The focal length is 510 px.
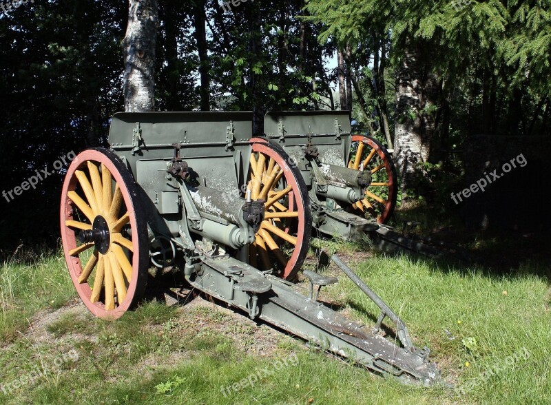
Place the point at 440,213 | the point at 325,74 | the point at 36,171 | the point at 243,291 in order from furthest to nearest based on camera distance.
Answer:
the point at 325,74 → the point at 36,171 → the point at 440,213 → the point at 243,291

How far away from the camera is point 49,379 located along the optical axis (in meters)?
3.33

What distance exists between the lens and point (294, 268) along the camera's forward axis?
4.66m

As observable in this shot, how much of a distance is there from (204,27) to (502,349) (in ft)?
35.7

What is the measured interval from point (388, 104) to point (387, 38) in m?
13.7

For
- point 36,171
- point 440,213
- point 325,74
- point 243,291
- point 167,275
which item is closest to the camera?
point 243,291

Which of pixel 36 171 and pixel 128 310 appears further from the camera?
pixel 36 171

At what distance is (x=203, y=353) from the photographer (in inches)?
145

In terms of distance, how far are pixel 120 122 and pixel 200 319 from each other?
70.3 inches

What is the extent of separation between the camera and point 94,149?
4.19 m

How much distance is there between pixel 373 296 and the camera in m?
3.57

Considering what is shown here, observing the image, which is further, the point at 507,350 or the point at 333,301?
the point at 333,301

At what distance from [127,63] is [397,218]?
14.7ft

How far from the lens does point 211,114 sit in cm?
481

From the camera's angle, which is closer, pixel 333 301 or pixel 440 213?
pixel 333 301

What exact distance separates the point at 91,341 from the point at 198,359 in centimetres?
92

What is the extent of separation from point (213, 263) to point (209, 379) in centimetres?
113

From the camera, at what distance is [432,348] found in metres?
3.72

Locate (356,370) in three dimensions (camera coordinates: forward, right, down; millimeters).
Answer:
(3305, 520, 1081)

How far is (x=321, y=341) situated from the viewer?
3518mm

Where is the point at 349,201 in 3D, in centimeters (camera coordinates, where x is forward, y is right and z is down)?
(634, 91, -1)

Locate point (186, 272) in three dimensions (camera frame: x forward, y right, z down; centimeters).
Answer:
(430, -75, 58)

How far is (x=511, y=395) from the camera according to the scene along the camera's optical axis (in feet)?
9.95
